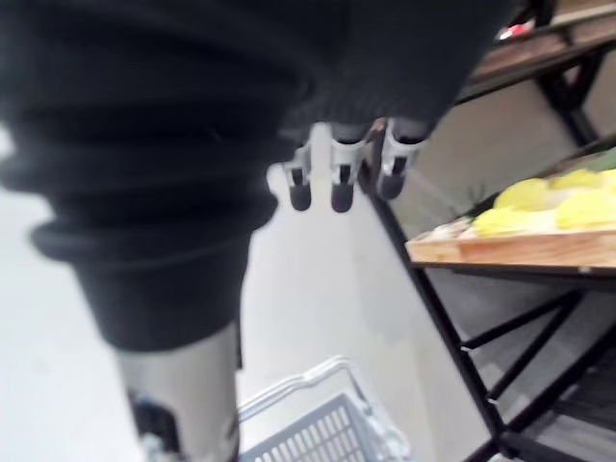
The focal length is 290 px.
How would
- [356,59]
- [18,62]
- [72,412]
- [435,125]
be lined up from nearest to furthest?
1. [18,62]
2. [356,59]
3. [435,125]
4. [72,412]

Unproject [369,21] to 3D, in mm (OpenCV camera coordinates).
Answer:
(13, -42, 55)

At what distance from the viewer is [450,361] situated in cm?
80.9

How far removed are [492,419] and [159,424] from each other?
39.54 inches

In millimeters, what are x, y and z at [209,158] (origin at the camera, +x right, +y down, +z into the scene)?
(-17, -16, 54)

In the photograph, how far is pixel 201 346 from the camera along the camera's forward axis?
7.2cm

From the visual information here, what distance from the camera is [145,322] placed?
63mm

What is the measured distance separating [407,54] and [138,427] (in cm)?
11.2

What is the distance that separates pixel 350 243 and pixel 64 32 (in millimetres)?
804

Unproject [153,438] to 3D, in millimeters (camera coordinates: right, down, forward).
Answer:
(-38, 51, 75)

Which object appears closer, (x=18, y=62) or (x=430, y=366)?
(x=18, y=62)

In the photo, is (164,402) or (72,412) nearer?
(164,402)

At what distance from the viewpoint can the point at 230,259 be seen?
0.065m

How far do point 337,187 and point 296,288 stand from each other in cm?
60.4

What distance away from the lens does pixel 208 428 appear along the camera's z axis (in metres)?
0.080

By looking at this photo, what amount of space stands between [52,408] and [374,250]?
85.8cm

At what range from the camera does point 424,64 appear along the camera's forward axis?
0.212ft

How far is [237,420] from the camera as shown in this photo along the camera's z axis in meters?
0.090

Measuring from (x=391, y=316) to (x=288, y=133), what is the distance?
0.813m

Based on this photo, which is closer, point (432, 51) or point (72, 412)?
point (432, 51)

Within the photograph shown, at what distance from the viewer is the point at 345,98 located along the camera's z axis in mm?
72

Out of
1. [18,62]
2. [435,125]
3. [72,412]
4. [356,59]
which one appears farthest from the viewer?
[72,412]

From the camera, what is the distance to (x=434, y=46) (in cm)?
6.1
